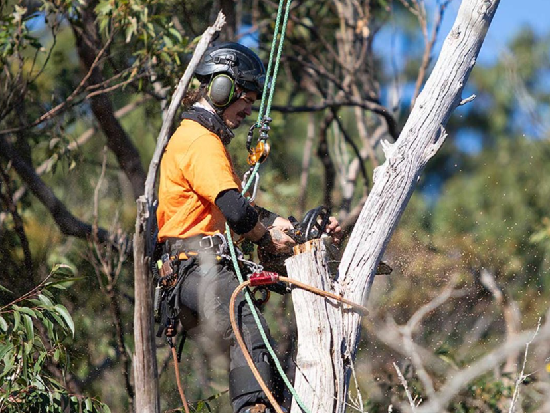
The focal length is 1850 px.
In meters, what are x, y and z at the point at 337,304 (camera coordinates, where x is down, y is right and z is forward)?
(0.43, 0.27, 8.07)

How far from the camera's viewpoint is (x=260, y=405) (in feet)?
27.2

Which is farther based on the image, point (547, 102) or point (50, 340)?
point (547, 102)

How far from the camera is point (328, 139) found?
84.8ft

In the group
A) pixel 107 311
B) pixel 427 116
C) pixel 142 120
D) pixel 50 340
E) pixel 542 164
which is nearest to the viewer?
pixel 427 116

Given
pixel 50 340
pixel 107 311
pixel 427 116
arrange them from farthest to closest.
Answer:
pixel 107 311 → pixel 50 340 → pixel 427 116

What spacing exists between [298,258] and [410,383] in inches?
228

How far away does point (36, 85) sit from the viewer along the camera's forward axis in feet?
57.6

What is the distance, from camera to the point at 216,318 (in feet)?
28.4

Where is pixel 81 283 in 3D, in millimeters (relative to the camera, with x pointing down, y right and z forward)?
(688, -1729, 16551)

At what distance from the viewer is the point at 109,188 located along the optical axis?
20.4m

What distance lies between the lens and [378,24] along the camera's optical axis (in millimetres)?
21415

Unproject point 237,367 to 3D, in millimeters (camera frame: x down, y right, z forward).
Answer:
(737, -172, 8499)

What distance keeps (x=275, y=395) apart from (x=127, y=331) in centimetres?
830

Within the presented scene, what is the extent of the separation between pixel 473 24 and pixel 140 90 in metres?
5.57

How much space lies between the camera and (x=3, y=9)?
14548 millimetres

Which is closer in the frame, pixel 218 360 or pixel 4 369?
pixel 4 369

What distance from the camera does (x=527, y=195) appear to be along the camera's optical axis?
3463 cm

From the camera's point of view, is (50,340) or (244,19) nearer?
(50,340)

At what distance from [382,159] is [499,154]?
21402mm

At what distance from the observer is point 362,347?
62.8 feet

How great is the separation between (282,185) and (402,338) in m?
6.09

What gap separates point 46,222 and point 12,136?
3.51 meters
